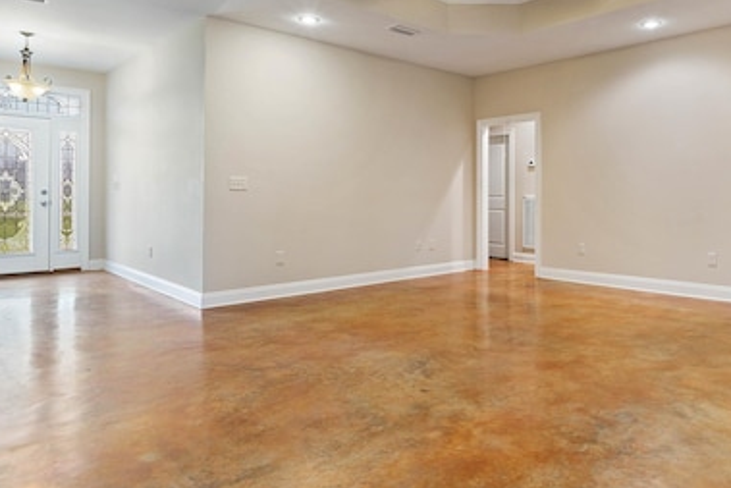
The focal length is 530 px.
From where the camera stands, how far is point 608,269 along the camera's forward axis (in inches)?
241

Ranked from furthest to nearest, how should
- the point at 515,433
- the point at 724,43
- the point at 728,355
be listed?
1. the point at 724,43
2. the point at 728,355
3. the point at 515,433

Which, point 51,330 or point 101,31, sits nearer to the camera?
point 51,330

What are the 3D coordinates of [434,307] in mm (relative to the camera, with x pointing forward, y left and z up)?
(5331, -731, -621)

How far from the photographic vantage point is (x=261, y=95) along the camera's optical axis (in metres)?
5.80

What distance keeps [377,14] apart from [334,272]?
2.98 m

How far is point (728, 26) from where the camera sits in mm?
4753

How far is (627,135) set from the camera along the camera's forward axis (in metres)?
5.77

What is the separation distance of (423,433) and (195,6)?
4.47 metres

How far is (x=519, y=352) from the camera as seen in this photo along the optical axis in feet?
12.3

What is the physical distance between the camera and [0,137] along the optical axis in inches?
318

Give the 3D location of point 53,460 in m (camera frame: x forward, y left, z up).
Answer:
(2.66, 1.29, -0.90)

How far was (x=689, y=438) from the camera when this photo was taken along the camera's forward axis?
2.33 m

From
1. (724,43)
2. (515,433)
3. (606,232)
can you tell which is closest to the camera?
(515,433)

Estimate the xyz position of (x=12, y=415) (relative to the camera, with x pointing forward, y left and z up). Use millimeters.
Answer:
(3214, 1761, -856)

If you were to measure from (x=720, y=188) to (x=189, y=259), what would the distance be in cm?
561

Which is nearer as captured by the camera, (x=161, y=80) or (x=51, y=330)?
(x=51, y=330)

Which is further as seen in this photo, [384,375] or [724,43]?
[724,43]

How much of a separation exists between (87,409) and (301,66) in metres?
4.10

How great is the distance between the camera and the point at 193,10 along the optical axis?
17.4ft

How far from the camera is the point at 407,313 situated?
5124 mm

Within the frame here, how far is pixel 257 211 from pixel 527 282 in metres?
3.40

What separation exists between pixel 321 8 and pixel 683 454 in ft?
15.2
